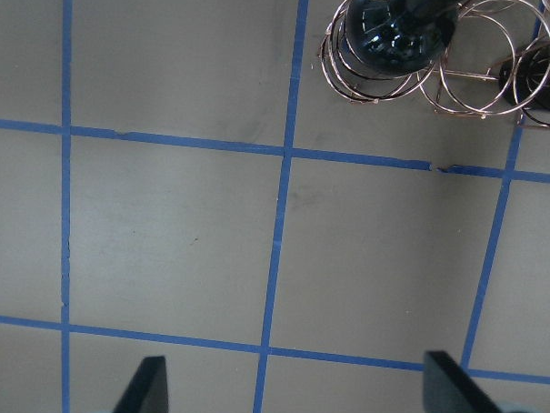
Operator: How far are the tips of the gripper jaws from the bottle located at (399, 29)? Tell me briefly.
Robot: Approximately 207 mm.
